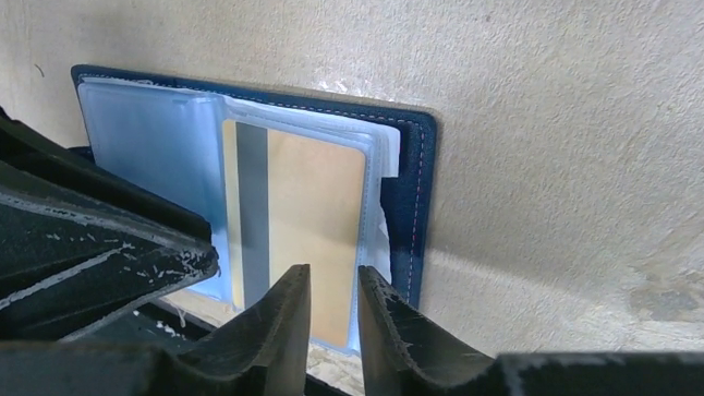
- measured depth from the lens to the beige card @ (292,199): 17 cm
